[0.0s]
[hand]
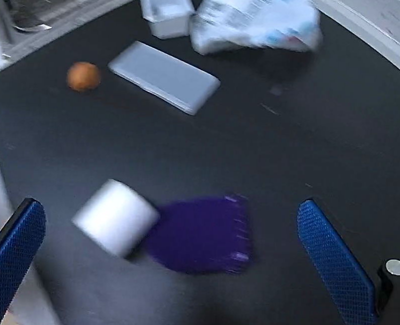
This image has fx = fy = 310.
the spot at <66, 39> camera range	361 millimetres.
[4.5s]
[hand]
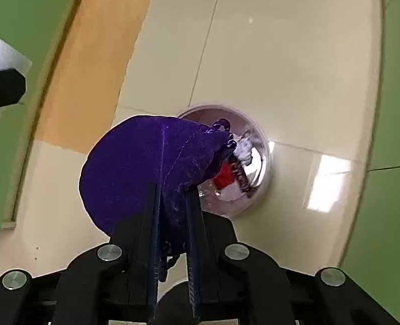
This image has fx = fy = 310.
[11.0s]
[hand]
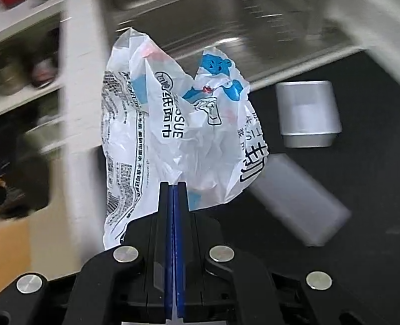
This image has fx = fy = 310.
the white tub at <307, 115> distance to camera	341 millimetres.
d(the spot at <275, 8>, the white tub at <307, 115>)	303 millimetres.
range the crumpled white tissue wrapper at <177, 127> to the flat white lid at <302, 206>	216 millimetres.
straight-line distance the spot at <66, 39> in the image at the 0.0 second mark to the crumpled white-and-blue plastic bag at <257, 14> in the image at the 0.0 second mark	251 millimetres.
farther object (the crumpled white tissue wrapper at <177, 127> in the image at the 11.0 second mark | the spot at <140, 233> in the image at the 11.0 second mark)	The crumpled white tissue wrapper at <177, 127> in the image at the 11.0 second mark.
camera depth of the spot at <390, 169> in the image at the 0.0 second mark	260 millimetres.
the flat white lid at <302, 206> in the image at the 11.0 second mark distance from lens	301 millimetres.
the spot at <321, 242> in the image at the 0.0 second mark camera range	98 millimetres.
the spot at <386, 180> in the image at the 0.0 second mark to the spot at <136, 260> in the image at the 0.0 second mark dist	235 millimetres.
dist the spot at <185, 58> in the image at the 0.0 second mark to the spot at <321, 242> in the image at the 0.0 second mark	282 millimetres.
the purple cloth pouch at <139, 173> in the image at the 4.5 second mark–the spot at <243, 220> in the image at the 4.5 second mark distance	626 millimetres.
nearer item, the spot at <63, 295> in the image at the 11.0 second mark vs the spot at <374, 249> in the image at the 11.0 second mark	The spot at <63, 295> in the image at the 11.0 second mark.
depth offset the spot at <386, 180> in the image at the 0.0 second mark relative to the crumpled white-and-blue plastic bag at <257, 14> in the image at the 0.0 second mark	-58 millimetres.
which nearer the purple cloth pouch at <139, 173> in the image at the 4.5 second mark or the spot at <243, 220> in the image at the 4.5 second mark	The purple cloth pouch at <139, 173> in the image at the 4.5 second mark.
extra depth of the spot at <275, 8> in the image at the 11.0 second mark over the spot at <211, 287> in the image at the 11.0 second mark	450 millimetres.
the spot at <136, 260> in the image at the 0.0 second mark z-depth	235 millimetres.
